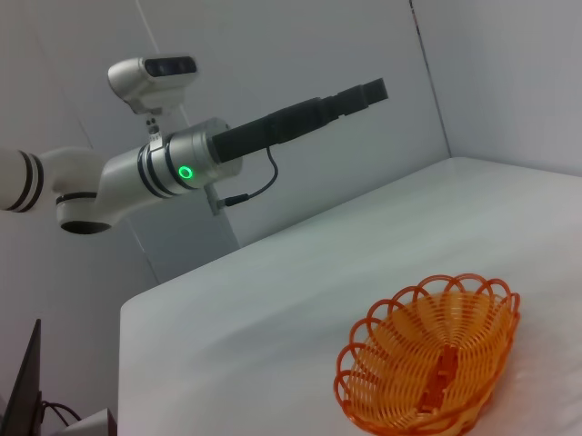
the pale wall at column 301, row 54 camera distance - 86.3 centimetres
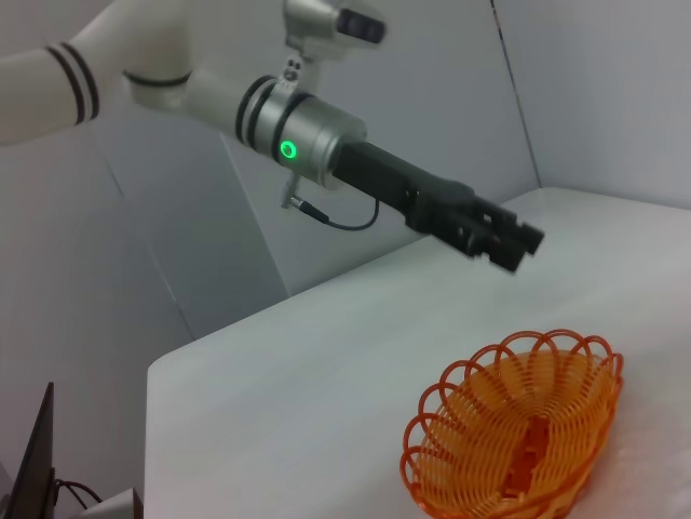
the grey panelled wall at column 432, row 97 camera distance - 89.5 centimetres
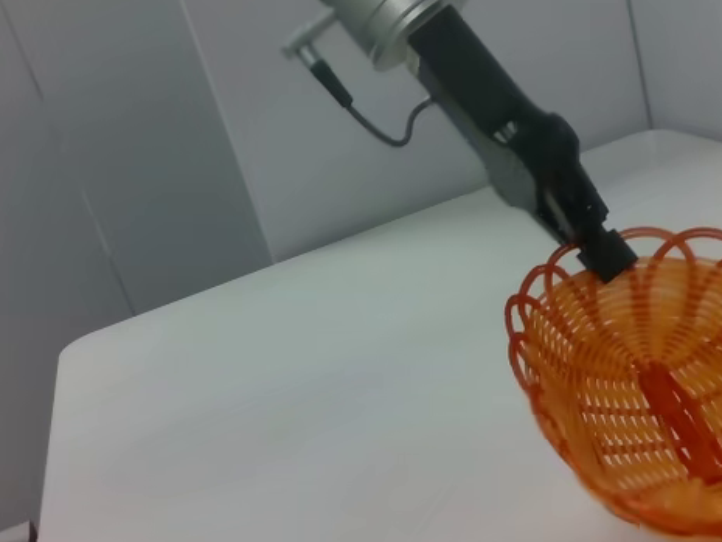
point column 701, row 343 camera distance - 44.6 centimetres
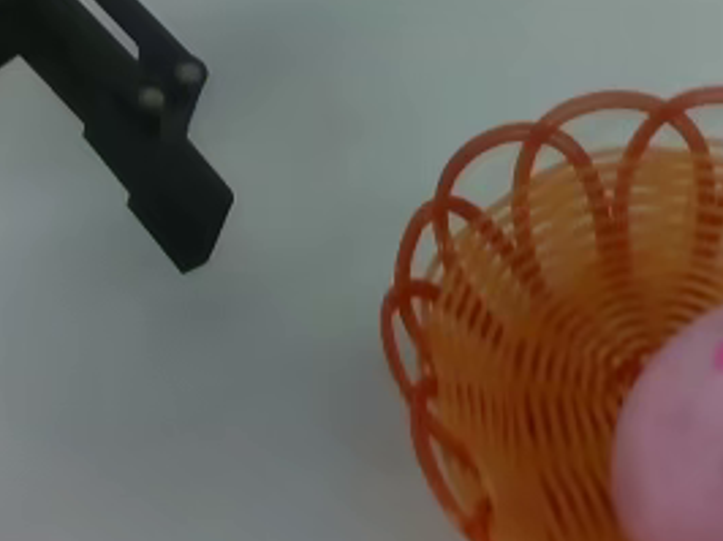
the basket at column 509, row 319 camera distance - 37.8 centimetres
